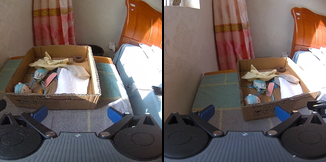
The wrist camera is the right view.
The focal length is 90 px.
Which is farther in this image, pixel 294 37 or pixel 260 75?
pixel 294 37

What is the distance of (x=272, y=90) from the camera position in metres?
0.312

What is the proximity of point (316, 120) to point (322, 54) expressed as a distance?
116.1 cm

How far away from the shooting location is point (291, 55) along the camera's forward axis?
1.142 meters

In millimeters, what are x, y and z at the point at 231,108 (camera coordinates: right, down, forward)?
(-45, 87, 290)

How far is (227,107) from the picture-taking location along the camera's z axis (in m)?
0.293

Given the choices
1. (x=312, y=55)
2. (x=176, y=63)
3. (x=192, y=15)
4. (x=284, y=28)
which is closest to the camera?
(x=176, y=63)

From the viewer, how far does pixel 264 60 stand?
0.409 metres

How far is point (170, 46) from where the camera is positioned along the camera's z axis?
19.5 centimetres

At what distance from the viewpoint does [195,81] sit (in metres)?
0.373

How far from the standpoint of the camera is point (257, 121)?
0.248 metres

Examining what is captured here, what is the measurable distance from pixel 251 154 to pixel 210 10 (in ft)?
2.564

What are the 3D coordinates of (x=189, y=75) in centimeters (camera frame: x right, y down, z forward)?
(-22.1, -2.2, 32.1)

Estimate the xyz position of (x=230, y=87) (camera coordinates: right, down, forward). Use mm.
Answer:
(-57, 27, 365)

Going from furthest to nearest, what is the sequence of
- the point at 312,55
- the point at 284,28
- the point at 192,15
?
1. the point at 284,28
2. the point at 312,55
3. the point at 192,15

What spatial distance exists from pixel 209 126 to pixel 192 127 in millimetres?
14

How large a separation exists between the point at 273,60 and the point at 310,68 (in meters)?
0.645

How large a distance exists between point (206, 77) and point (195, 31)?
0.779 ft

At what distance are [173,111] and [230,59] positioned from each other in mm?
656

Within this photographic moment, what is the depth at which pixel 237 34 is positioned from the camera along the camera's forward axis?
69.9 cm

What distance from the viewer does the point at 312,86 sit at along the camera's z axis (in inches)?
10.03

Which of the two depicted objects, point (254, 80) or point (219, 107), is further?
point (254, 80)

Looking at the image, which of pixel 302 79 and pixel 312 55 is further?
pixel 312 55
